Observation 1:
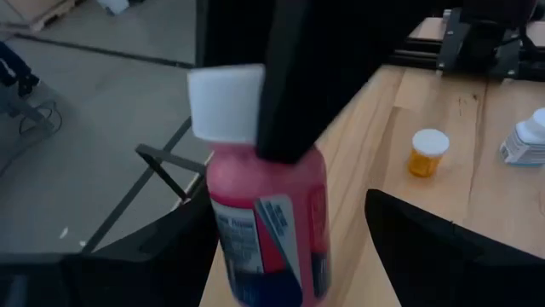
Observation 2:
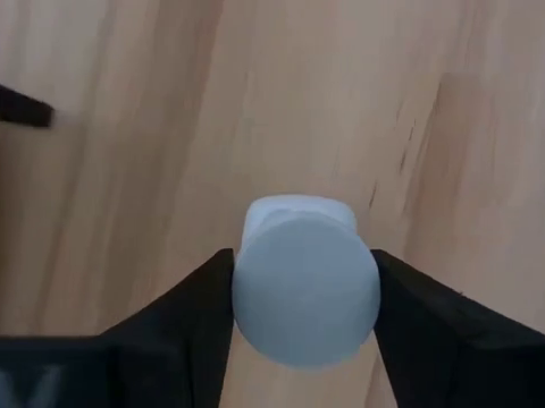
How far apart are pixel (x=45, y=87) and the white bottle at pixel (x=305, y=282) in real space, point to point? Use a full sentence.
Taking depth into account, pixel (x=45, y=87) and the white bottle at pixel (x=305, y=282) are 16.0 centimeters apart.
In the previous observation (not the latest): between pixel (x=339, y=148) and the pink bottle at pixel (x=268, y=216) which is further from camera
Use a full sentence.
Of the two, pixel (x=339, y=148) and the pink bottle at pixel (x=268, y=216), the farther is pixel (x=339, y=148).
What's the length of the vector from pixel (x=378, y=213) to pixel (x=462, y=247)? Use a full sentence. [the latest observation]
Measured point to point, pixel (x=378, y=213) and pixel (x=462, y=247) are 4.6 centimeters apart.
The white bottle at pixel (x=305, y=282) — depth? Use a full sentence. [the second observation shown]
The white bottle at pixel (x=305, y=282) sits 9.3 centimeters from the camera.
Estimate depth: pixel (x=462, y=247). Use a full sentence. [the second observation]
The range from the camera to pixel (x=462, y=247) is 18.2 centimeters.
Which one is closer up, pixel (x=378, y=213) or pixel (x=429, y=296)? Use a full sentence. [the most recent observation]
Of pixel (x=378, y=213) and pixel (x=429, y=296), the one in front from the camera's view is pixel (x=429, y=296).
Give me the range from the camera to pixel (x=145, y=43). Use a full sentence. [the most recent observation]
Relative to the camera, pixel (x=145, y=43) sits at a depth of 17.4 centimeters.
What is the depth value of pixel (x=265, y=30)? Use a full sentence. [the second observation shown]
The distance between the lens and pixel (x=265, y=30) is 17.6 centimeters.
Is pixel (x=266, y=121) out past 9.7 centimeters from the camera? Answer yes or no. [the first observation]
no
